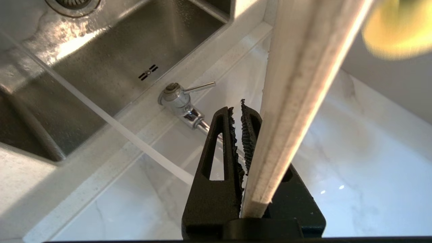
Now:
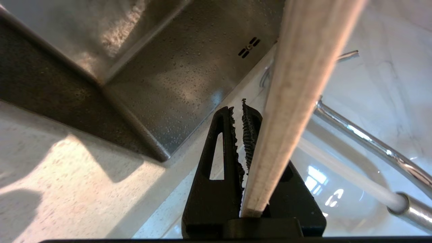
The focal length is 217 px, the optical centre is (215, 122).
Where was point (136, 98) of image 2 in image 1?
[43, 107]
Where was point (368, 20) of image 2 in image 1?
[255, 59]
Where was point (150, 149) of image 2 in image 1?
[45, 150]
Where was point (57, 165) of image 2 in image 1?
out of view
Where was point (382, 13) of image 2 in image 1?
[266, 55]
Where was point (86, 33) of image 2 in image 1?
out of view
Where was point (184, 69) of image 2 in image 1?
[91, 86]
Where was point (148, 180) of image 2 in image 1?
[35, 174]
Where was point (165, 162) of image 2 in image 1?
[60, 162]
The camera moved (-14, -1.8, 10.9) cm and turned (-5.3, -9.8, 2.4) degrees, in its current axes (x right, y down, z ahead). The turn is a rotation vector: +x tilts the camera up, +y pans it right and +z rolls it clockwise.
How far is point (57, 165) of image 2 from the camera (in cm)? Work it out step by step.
Same point in image 1: out of view, so can't triangulate
Estimated depth ≈ 16.9 cm
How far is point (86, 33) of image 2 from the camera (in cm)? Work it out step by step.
Same point in image 1: out of view, so can't triangulate
Estimated depth ≈ 34.6 cm
